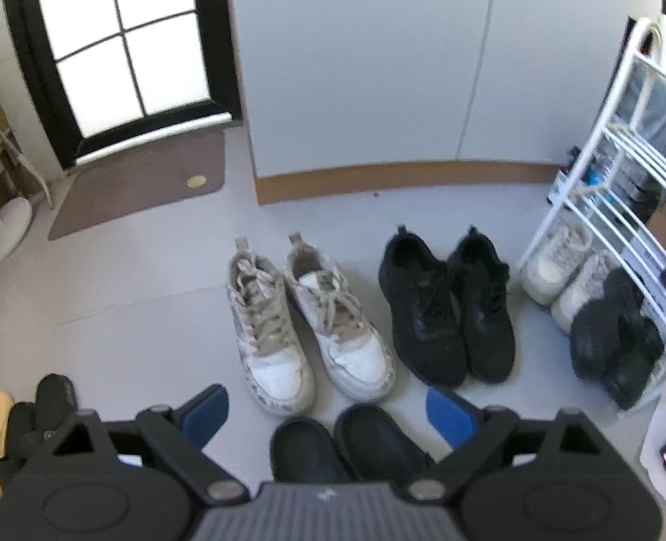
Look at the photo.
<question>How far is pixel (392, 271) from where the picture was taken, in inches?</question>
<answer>approximately 21.8in</answer>
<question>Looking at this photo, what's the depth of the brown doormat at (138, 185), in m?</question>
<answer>approximately 0.866m</answer>
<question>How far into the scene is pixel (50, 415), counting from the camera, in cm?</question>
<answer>approximately 41.0cm</answer>
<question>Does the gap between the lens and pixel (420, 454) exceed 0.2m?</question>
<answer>yes</answer>
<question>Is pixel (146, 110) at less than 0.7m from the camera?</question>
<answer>no</answer>
